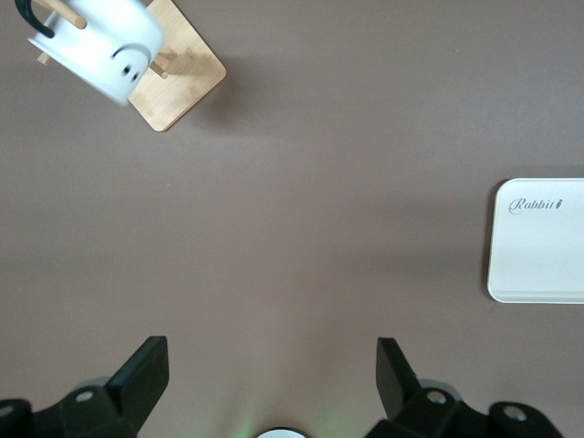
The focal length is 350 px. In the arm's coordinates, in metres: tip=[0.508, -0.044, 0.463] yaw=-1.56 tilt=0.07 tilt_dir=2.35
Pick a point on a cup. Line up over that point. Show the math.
Cup: pixel (97, 50)
Going straight down, the gripper lands at: (303, 220)
Error right in the image ≈ -0.173 m
Error up in the image ≈ 0.197 m
Image right, in the arm's axes = (cos(yaw), sin(yaw)) = (cos(-1.56), sin(-1.56)) = (0.011, -1.000)
Image up, in the arm's axes = (-sin(yaw), cos(yaw)) = (1.000, 0.011)
Move = error right × image right + error up × image up = -0.173 × (0.011, -1.000) + 0.197 × (1.000, 0.011) = (0.195, 0.175) m
Goal = tip + move = (0.508, -0.044) + (0.195, 0.175) = (0.703, 0.131) m
Length of the move = √(0.195² + 0.175²) = 0.262 m
Lined up already (within 0.02 m)? 0.262 ≥ 0.02, so no
